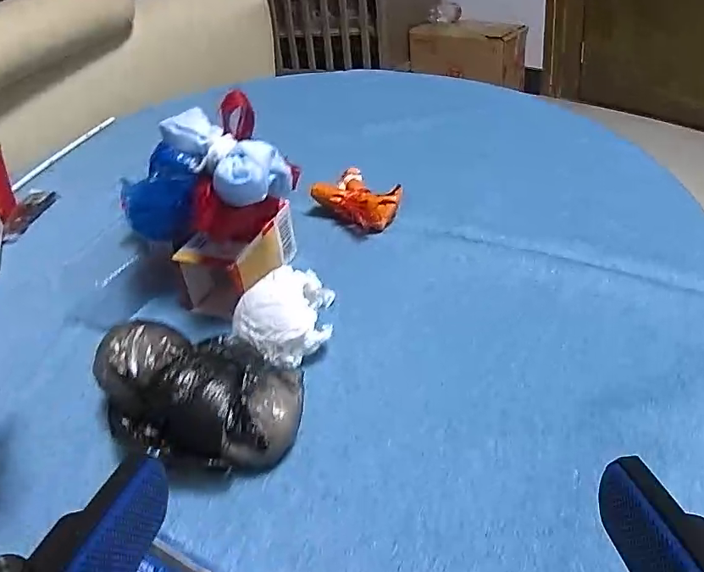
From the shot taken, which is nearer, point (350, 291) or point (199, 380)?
point (199, 380)

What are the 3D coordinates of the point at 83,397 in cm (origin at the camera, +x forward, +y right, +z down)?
(29.7, -17.3, 6.9)

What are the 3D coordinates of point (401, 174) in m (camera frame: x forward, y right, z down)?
(0.484, 0.047, -0.105)

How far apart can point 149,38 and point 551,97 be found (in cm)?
219.5

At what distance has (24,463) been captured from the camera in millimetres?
256

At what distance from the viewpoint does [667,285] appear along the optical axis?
1.069 ft

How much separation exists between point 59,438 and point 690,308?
0.422 meters

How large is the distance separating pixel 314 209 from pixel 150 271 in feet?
0.489

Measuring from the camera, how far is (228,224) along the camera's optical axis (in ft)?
0.939

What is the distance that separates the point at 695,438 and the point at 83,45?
0.886m

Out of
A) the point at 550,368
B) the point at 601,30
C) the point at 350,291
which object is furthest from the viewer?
the point at 601,30

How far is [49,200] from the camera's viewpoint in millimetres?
529

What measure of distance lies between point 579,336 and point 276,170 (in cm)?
20.5

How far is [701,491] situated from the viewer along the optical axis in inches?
7.97

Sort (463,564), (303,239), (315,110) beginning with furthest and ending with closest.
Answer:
(315,110) > (303,239) > (463,564)

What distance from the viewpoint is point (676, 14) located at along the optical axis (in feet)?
6.110

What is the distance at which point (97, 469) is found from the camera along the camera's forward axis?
0.253 meters

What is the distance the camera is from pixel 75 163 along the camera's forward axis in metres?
0.631

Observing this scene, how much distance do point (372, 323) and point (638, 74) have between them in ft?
8.327

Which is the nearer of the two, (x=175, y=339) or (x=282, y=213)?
(x=175, y=339)

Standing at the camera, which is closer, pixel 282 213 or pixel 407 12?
pixel 282 213

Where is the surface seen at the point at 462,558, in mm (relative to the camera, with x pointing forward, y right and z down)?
(201, 47, 119)

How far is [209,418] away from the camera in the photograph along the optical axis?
0.233 meters
